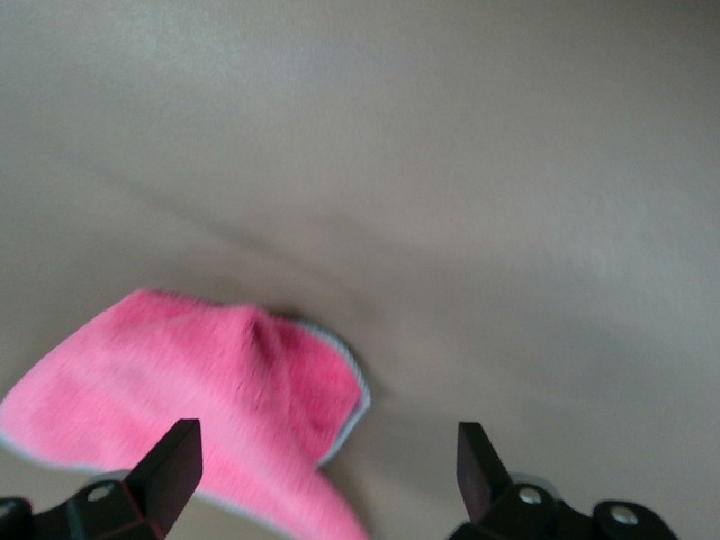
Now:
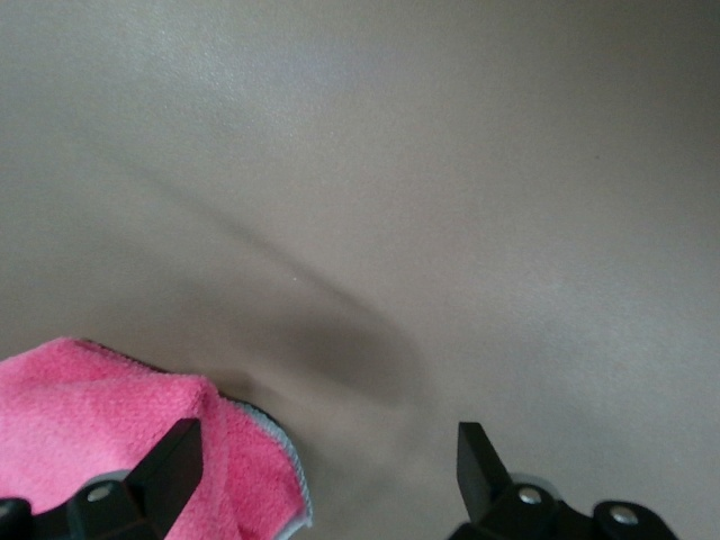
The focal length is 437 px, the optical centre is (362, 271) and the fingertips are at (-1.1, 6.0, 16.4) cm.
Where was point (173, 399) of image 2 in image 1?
[230, 328]
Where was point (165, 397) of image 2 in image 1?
[224, 327]
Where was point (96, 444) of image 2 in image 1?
[178, 370]
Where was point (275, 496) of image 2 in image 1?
[336, 392]
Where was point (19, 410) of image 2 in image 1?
[119, 347]
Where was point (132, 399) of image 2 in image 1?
[199, 332]
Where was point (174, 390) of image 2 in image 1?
[230, 320]
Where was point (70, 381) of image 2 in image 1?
[151, 321]
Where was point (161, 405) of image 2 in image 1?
[221, 333]
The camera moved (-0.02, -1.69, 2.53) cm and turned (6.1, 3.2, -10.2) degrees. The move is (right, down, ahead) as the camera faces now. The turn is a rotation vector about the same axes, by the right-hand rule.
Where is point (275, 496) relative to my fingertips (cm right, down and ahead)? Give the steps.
Match in image 1: (336, 392)
Lens distortion: small
Corrected for the turn = (336, 392) rotated by (-6.1, -3.2, 10.2) degrees = (284, 435)
Parallax in y = 435 − 496 = -61 px
Pixels from centre = 435 − 271 = 164 px
Depth = (focal length × move down − pixels from centre × move ahead) ÷ parallax = (437 × (-1.69) − 164 × 2.53) ÷ (-61) = (-738.53 − 414.92) ÷ (-61) = -1153.45 ÷ (-61) = 18.9 cm
Right of the camera = (x − centre x) × depth ÷ focal length = (275 − 362) × 18.9 ÷ 437 = -3.8 cm
Down from the camera = (y − centre y) × depth ÷ focal length = (496 − 271) × 18.9 ÷ 437 = 9.7 cm
From the fingertips = (right, down, depth) − fingertips = (-3.8, 9.7, 18.9) − (-1.1, 6.0, 16.4) = (-2.7, 3.7, 2.5) cm
Between the fingers? no
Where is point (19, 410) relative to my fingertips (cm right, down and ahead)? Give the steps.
Match in image 1: (119, 347)
Lens distortion: small
Corrected for the turn = (119, 347) rotated by (-6.1, -3.2, 10.2) degrees = (66, 350)
Parallax in y = 350 − 410 = -60 px
Pixels from centre = 350 − 271 = 79 px
Depth = (focal length × move down − pixels from centre × move ahead) ÷ parallax = (437 × (-1.69) − 79 × 2.53) ÷ (-60) = (-738.53 − 199.87) ÷ (-60) = -938.4 ÷ (-60) = 15.6 cm
Right of the camera ≈ -12.4 cm
Down from the camera ≈ 5.0 cm
From the fingertips = (right, down, depth) − fingertips = (-12.4, 5.0, 15.6) − (-1.1, 6.0, 16.4) = (-11.3, -1.0, -0.8) cm
Between the fingers? no
